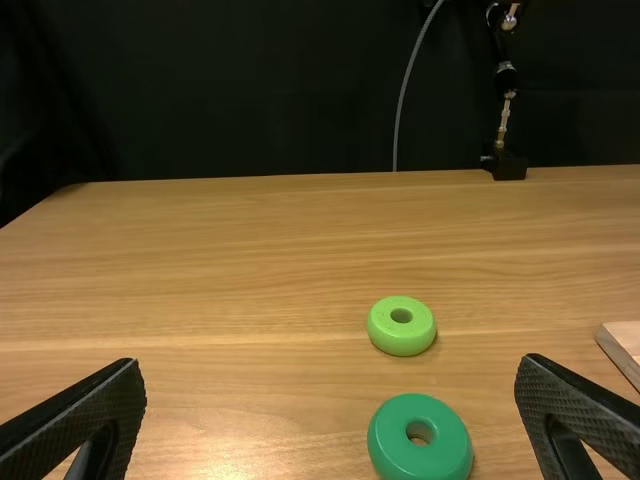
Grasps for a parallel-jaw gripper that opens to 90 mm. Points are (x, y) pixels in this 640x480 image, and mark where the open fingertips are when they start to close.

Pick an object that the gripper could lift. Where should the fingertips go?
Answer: [[354, 325], [448, 337]]

